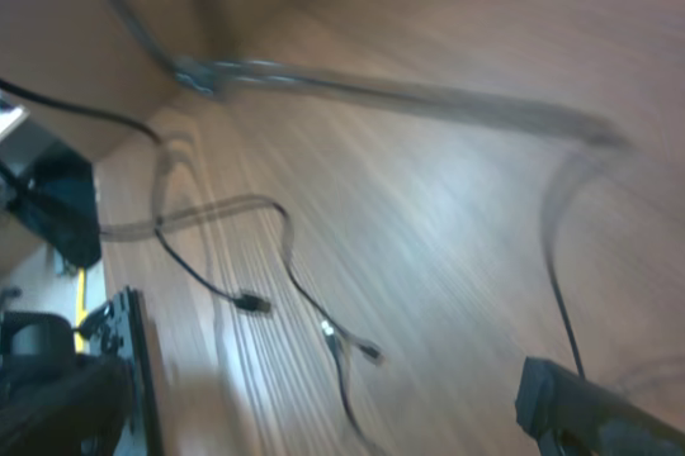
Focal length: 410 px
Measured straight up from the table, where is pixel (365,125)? Its height is 0.000 metres.
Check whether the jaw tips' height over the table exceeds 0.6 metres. no
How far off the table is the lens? It's 0.359 metres up.
